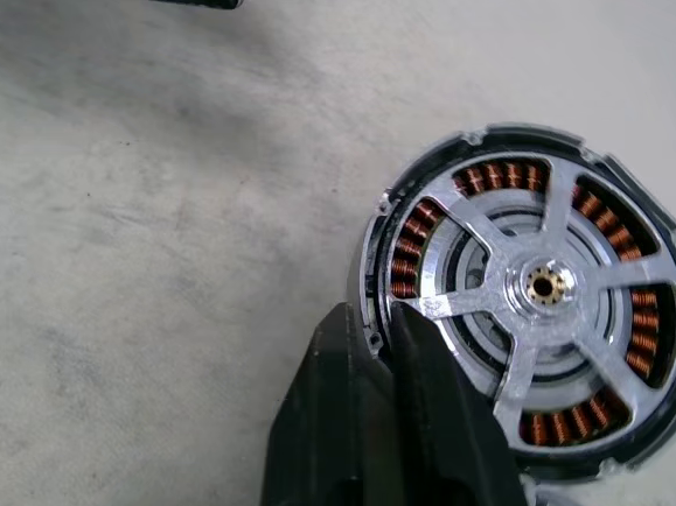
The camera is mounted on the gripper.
Between point column 71, row 91 and point column 634, row 339, the nearer to the camera turns out to be point column 634, row 339.
Of the spoked rotor at column 542, row 287 and point column 362, row 57, the more remote from the camera is point column 362, row 57.
Straight-line distance, point column 174, row 389 to the spoked rotor at column 542, row 287: 8.6 cm.
Relative to the camera, point column 1, row 490 sits at a depth of 8.7 cm.
